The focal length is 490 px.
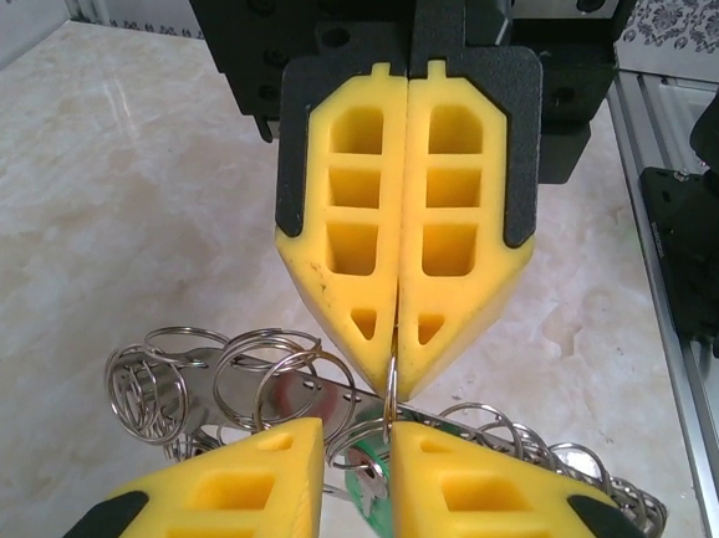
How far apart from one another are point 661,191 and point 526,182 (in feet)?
1.46

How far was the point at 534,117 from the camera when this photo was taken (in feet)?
0.31

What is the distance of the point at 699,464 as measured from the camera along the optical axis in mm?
302

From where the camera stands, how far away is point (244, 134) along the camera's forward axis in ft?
1.64

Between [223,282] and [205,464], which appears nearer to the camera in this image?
[205,464]

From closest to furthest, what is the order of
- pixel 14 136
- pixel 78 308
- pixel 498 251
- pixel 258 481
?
pixel 258 481 < pixel 498 251 < pixel 78 308 < pixel 14 136

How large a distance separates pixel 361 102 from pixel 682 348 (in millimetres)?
362

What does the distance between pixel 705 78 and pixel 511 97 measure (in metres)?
0.68

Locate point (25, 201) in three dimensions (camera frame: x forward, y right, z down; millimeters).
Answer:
(424, -295, -59)

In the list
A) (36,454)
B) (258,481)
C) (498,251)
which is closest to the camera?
(258,481)

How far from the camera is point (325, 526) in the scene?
270mm

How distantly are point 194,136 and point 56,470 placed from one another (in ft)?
1.09

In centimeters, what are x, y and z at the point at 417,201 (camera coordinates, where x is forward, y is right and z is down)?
(9.4, 1.1, -1.3)

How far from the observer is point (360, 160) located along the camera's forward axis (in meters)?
0.10

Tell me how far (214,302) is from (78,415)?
11.3cm

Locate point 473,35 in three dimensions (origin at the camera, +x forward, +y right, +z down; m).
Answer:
(0.097, 0.023, -0.047)

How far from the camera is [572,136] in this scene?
0.14 meters

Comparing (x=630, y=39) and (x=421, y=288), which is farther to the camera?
(x=630, y=39)

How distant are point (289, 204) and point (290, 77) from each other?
0.03 metres

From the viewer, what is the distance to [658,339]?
0.36 meters

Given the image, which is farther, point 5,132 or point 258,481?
point 5,132

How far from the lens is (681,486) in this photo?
0.958 ft

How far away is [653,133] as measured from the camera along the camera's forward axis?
53.6 cm
